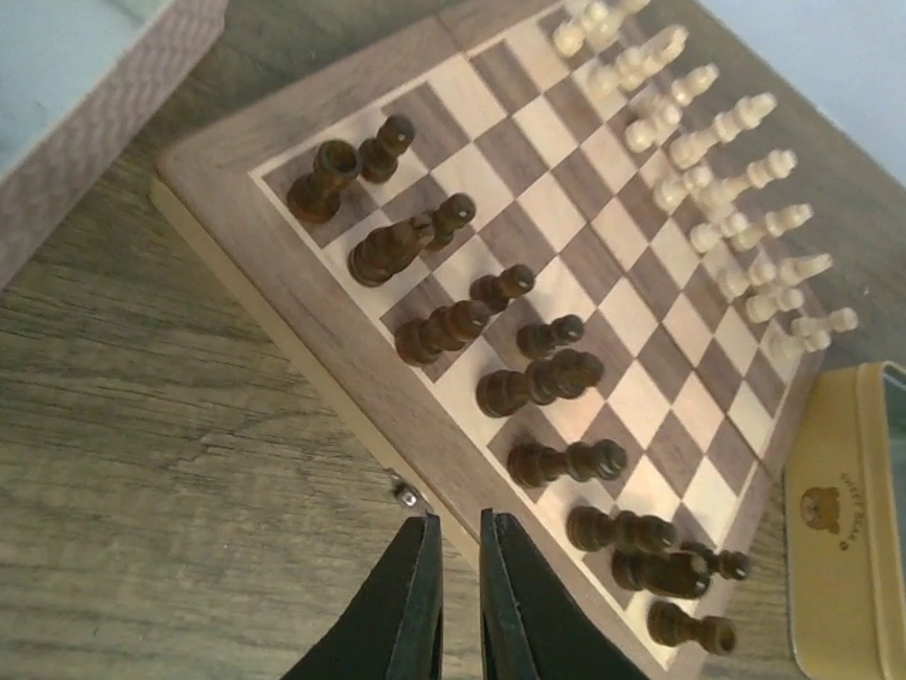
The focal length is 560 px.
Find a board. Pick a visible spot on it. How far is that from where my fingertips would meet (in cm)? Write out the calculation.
Where the fingertips would meet: at (462, 547), depth ≈ 9.5 cm
Board: at (697, 397), depth ≈ 27.6 cm
Ahead = object depth - fingertip depth = 27.6 - 9.5 = 18.1 cm
Right of the fingertips ≈ 11.8 cm
Down from the fingertips ≈ -0.9 cm
Total distance = √(ahead² + right² + down²) = √(18.1² + 11.8² + (-0.9)²) = 21.6 cm
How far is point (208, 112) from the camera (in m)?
0.206
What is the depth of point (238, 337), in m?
0.193
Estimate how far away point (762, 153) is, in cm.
42.9
